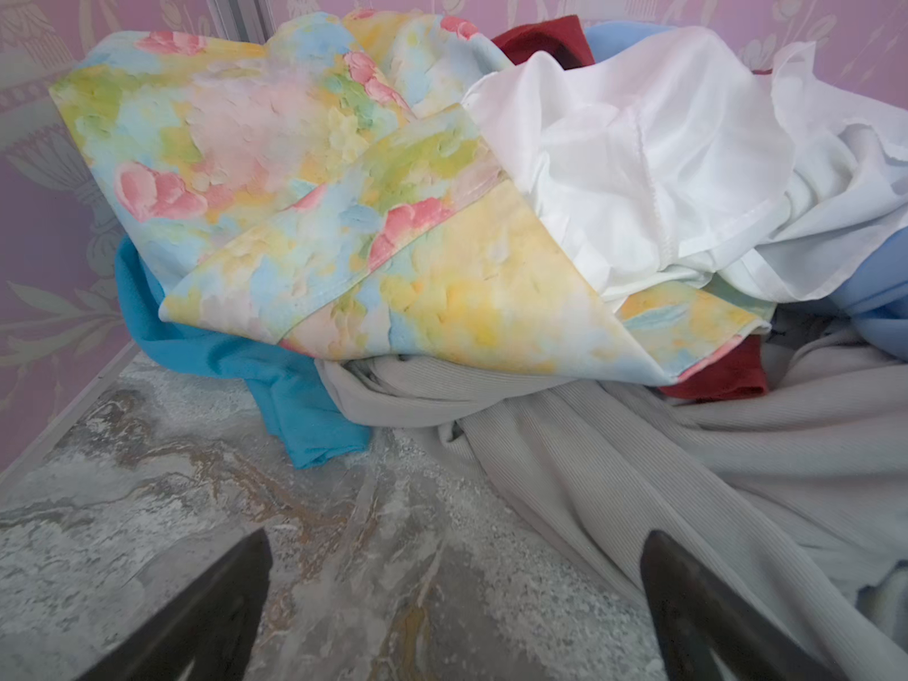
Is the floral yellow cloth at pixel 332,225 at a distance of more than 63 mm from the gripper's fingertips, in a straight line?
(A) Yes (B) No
A
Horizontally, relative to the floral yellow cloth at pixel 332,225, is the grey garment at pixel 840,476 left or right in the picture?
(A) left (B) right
B
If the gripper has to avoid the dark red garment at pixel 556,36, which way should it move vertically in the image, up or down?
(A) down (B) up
A
